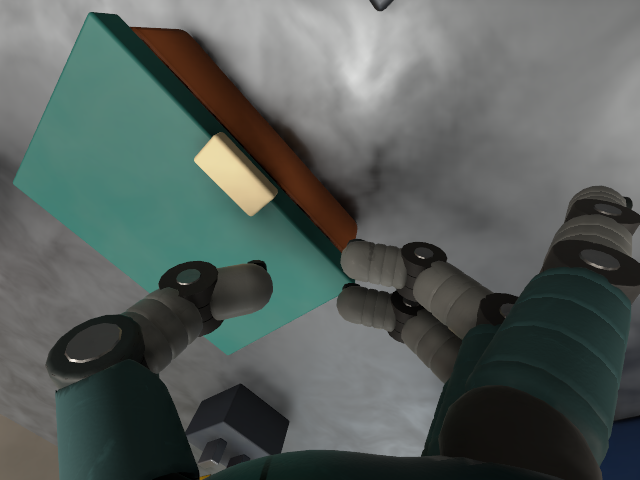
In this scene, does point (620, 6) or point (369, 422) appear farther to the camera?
point (369, 422)

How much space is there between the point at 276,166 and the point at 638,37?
0.649 ft

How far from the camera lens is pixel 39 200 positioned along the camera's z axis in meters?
0.202

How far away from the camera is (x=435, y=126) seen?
200 mm

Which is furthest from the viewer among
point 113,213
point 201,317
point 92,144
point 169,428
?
point 113,213

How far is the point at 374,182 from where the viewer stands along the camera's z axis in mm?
227

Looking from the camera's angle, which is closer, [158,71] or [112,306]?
[158,71]

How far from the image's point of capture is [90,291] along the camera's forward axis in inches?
14.15

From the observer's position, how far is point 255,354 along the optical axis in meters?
0.361

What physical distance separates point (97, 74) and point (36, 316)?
407 mm

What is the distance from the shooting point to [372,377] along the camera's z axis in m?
0.341

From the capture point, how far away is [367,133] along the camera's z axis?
210 millimetres

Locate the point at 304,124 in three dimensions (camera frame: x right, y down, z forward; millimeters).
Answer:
(-10, -78, 215)

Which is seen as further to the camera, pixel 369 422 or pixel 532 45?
pixel 369 422

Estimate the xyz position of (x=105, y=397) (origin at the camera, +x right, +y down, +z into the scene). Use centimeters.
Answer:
(-5.0, 3.7, 7.5)

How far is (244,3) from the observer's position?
0.185 m

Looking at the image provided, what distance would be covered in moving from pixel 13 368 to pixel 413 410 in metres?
0.609

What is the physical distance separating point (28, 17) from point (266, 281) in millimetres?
258

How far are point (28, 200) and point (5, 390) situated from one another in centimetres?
47.9

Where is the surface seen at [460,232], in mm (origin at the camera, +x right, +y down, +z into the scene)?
(103, -6, 234)

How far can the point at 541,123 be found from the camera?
188mm

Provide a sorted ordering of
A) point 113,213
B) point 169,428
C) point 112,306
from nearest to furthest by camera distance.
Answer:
point 169,428 → point 113,213 → point 112,306

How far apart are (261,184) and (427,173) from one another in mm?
120
